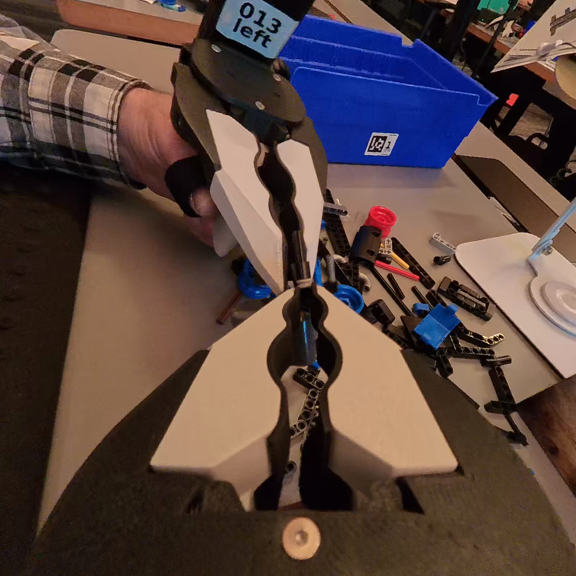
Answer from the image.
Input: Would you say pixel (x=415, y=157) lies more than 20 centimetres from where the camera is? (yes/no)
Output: Yes.
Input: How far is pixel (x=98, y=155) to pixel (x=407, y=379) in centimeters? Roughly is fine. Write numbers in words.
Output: Twenty-eight centimetres.
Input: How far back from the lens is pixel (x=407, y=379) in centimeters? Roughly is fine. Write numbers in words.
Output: Eight centimetres.
